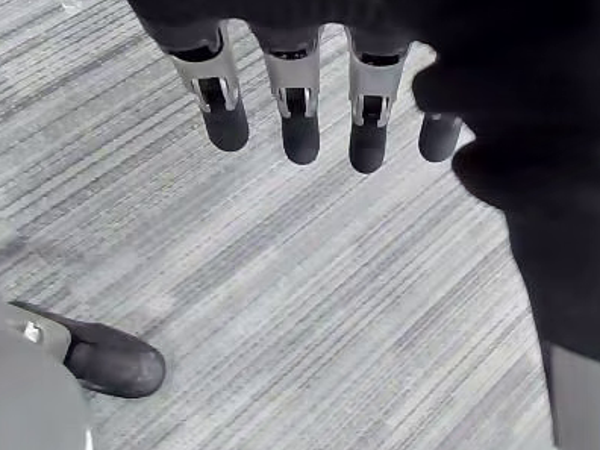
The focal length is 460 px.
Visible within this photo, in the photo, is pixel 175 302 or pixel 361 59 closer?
pixel 361 59

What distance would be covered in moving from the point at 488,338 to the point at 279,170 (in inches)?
15.99

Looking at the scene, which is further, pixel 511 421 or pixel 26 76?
pixel 511 421

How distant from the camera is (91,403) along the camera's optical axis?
1.750ft

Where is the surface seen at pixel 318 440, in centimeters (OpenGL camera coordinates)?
(2.7, -27.9, -60.4)

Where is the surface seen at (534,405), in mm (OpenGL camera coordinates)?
(374, -287, -706)

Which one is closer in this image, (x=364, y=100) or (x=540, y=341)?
(x=540, y=341)

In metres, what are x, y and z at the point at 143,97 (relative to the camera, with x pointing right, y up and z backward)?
(-0.173, 0.143, -0.529)

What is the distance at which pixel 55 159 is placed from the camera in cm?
51.1

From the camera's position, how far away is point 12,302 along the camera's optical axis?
50.9 cm

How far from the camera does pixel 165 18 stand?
0.313 feet

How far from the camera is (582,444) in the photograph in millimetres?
68

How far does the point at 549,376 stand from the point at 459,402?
67.0 cm

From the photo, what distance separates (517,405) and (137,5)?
30.66 inches

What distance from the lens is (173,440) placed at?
56.1 centimetres

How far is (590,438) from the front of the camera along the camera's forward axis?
66mm

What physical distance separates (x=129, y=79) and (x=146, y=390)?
344mm

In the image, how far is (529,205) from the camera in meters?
0.056

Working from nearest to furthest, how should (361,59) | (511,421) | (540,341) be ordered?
(540,341), (361,59), (511,421)

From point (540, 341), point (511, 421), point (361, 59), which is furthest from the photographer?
point (511, 421)

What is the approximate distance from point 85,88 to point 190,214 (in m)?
0.172

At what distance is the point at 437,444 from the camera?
25.59 inches

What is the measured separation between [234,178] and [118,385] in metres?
0.258
